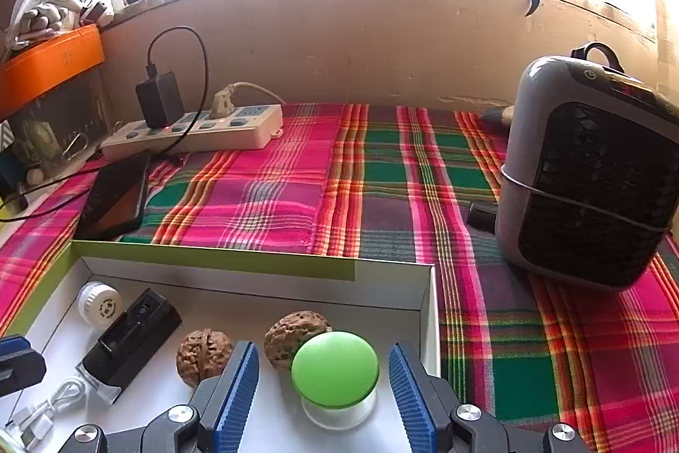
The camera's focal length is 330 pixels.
Q1. Sorting by position in the frame with the lowest in the image listed first, which of the white round gadget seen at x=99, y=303 or the green-topped button seen at x=333, y=371 comes first?
A1. The green-topped button.

Q2. With y growing downward, would a filter keeping objects whose y is smaller than the y of the white round gadget keep the green-topped button seen at x=333, y=371?
A2. No.

Q3. If this photo is mirrored horizontally, which side of the green-topped button seen at x=333, y=371 will the white round gadget be on, right or left?
A3. Right.

Q4. If the frame stays fixed, which way must the picture move to put the white round gadget in the centre, left or right?
A4. Right.

